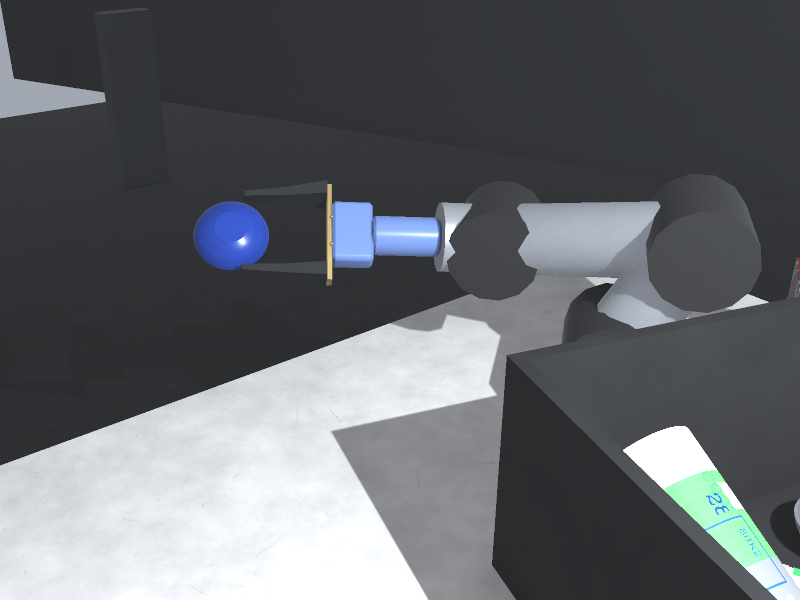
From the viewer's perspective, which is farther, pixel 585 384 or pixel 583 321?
pixel 583 321

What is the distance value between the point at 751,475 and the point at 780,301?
0.612ft

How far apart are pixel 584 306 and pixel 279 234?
7.632 feet

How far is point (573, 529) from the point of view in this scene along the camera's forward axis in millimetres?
676

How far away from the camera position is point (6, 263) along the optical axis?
2.978 m

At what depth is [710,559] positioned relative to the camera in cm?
52.7

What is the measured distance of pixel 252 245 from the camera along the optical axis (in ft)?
3.345

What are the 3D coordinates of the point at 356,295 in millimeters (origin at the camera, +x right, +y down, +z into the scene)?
(-133, -14, 2791)

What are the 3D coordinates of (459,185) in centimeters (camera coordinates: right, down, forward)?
(24.1, -46.4, 370.4)

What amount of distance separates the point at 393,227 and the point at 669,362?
367mm

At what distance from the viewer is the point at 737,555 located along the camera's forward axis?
0.635 m

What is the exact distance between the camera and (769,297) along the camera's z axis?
2806mm

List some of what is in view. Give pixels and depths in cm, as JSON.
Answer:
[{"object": "bowl", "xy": [231, 235], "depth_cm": 101.4}]

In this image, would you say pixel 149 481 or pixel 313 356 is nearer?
pixel 149 481

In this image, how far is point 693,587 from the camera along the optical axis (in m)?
0.547

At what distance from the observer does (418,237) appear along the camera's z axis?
103.4 cm

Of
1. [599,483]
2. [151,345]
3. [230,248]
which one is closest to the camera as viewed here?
[599,483]

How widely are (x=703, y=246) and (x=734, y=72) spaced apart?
2.952m
